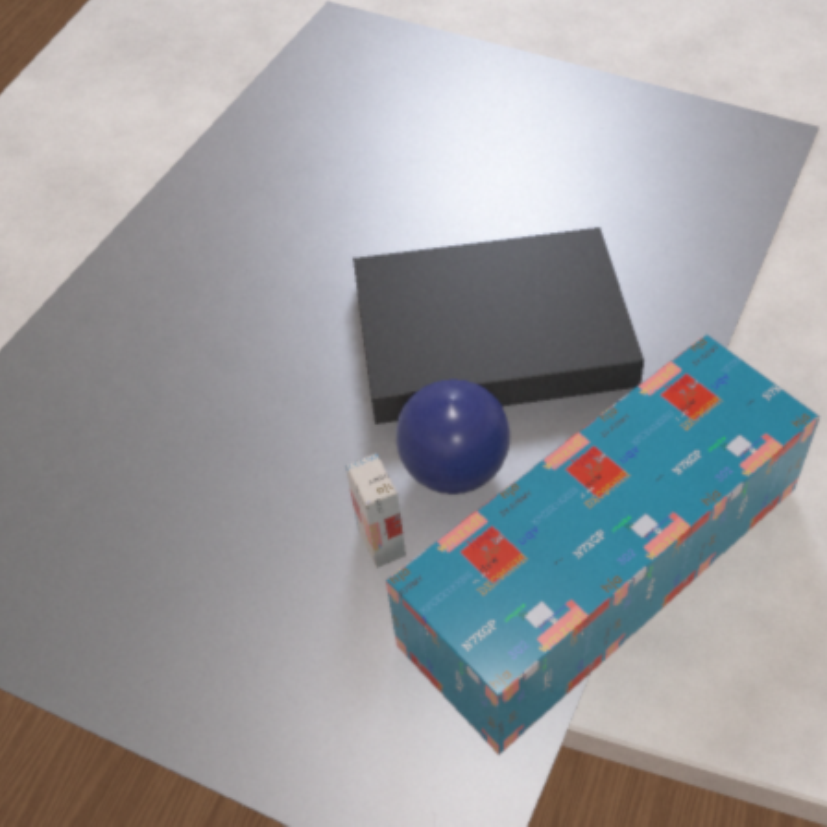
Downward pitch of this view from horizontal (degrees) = 52
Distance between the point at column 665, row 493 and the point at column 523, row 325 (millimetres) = 176
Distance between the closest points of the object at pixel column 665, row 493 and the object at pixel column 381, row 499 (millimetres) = 39
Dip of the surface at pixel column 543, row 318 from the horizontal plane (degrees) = 0
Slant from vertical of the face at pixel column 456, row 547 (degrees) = 90
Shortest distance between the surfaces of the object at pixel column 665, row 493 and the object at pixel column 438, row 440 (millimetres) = 32
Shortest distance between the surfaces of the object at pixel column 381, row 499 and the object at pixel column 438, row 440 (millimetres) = 19
